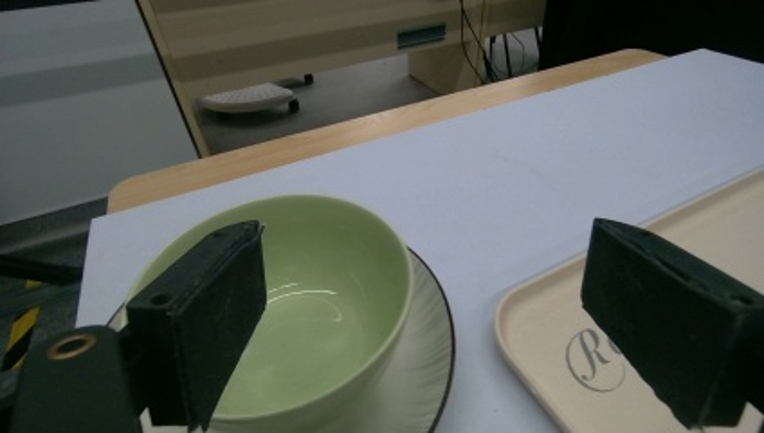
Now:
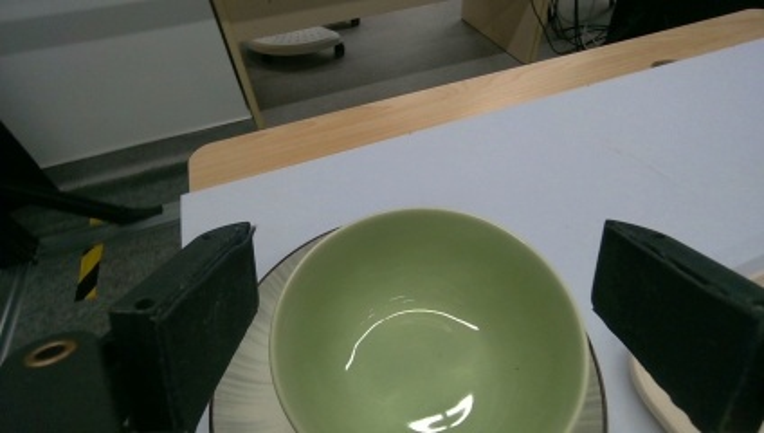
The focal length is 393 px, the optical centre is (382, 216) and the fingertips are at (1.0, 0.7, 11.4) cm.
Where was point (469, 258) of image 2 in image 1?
[336, 237]
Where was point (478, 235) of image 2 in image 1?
[345, 215]
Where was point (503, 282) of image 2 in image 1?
[365, 254]
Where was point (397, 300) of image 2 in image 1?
[282, 285]
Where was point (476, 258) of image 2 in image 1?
[342, 236]
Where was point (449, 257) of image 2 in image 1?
[321, 237]
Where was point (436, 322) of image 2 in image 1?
[315, 300]
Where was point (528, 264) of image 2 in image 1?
[382, 236]
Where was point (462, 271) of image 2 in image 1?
[333, 250]
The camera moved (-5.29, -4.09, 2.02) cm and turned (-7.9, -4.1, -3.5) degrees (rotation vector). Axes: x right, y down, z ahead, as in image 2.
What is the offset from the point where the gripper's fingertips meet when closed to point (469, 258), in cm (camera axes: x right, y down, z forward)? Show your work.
In image 1: (336, 237)
Lens distortion: small
Without the rotation = (336, 237) rotated by (7.9, 4.1, 3.5) degrees = (365, 181)
Disparity in x = 365 - 469 = -104 px
Pixels from centre = 365 - 382 = -17 px
Depth = (focal length × move right - pixels from centre × move ahead) / disparity = (393 × (-5.29) - (-17) × 2.02) / (-104) = (-2078.97 - (-34.34)) / (-104) = -2044.63 / (-104) = 19.7 cm
Right of the camera = (x - centre x) × depth / focal length = (469 - 382) × 19.7 / 393 = 4.4 cm
Down from the camera = (y - centre y) × depth / focal length = (258 - 216) × 19.7 / 393 = 2.1 cm
From the fingertips = (right, down, depth) - fingertips = (4.4, 2.1, 19.7) - (1.0, 0.7, 11.4) = (3.4, 1.4, 8.3) cm
Would closing now pinch that exact spot? no
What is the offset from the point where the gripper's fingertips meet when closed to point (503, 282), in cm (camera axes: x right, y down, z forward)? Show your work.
In image 1: (365, 254)
Lens distortion: small
Without the rotation = (365, 254) rotated by (7.9, 4.1, 3.5) degrees = (393, 199)
Disparity in x = 393 - 503 = -110 px
Pixels from centre = 393 - 382 = 11 px
Depth = (focal length × move right - pixels from centre × move ahead) / disparity = (393 × (-5.29) - 11 × 2.02) / (-110) = (-2078.97 - 22.22) / (-110) = -2101.19 / (-110) = 19.1 cm
Right of the camera = (x - centre x) × depth / focal length = (503 - 382) × 19.1 / 393 = 5.9 cm
Down from the camera = (y - centre y) × depth / focal length = (282 - 216) × 19.1 / 393 = 3.2 cm
From the fingertips = (right, down, depth) - fingertips = (5.9, 3.2, 19.1) - (1.0, 0.7, 11.4) = (4.9, 2.5, 7.7) cm
Would closing now pinch that exact spot? no
